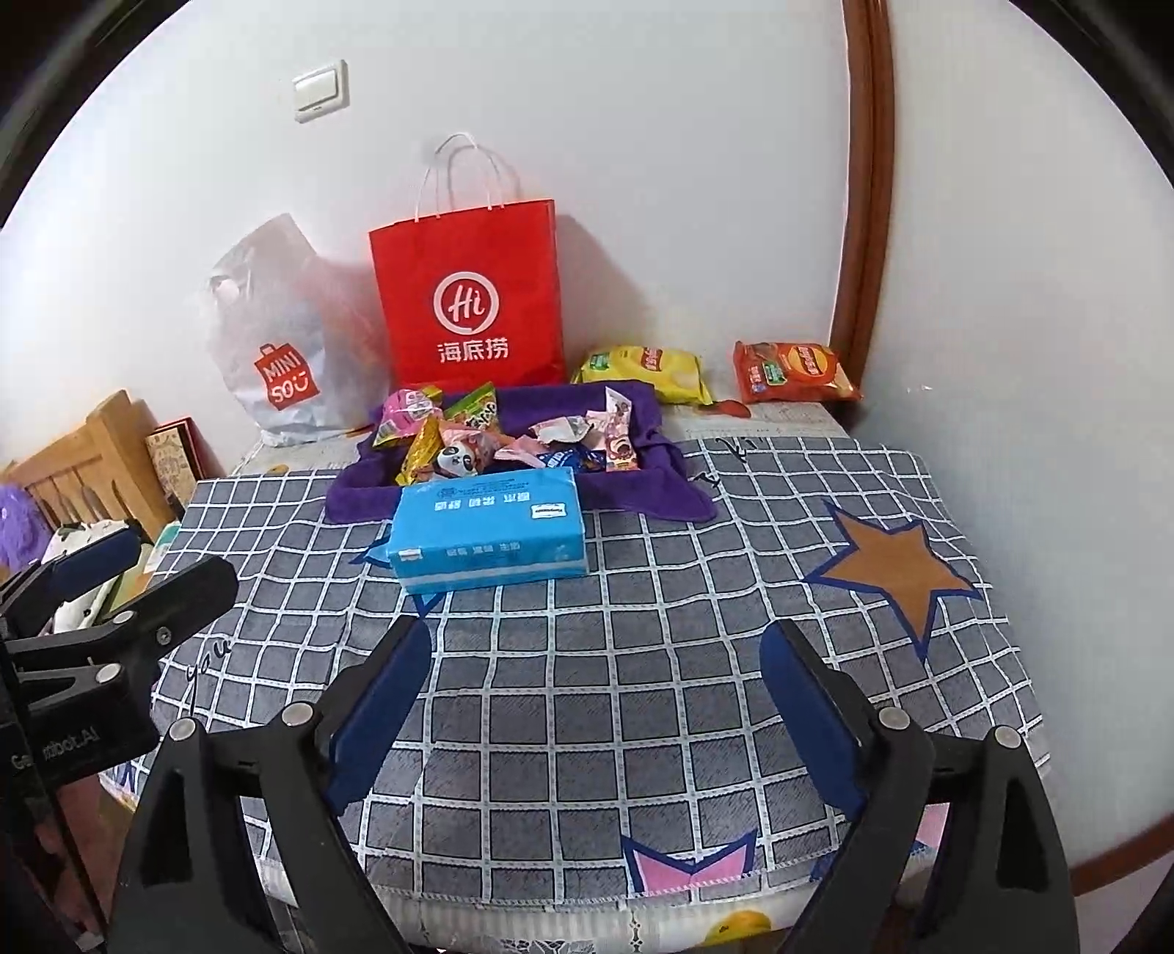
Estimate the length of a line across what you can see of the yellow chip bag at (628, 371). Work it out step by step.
True span ≈ 16.7 cm
Edges: (581, 366), (702, 380)
Apparent span = sqrt((702 - 581)^2 + (380 - 366)^2) = 122 px
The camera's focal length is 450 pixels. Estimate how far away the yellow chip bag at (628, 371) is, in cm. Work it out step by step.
Depth = focal length * true span / apparent span = 450 * 16.7 / 122 = 61.6 cm
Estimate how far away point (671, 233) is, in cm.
56.7
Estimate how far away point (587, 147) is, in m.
0.48
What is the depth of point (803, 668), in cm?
8.7
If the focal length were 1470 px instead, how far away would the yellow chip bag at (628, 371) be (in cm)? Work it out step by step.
Depth = focal length * true span / apparent span = 1470 * 16.7 / 122 = 201.2 cm
